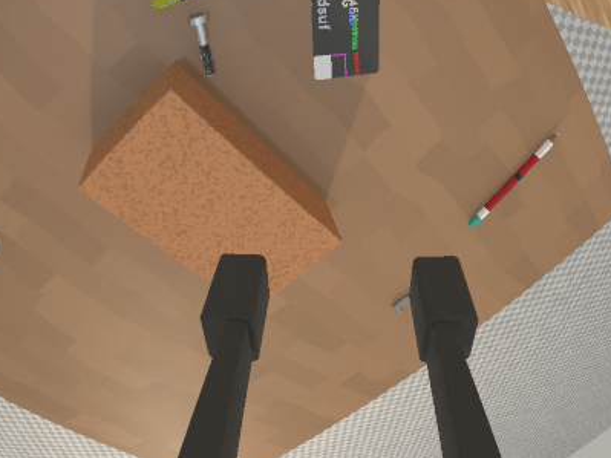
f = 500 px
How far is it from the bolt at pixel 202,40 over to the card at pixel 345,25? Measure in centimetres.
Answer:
11.0
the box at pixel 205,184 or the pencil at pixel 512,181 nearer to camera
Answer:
box
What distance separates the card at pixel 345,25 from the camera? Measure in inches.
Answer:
14.1
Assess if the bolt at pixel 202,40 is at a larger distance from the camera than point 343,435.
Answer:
No
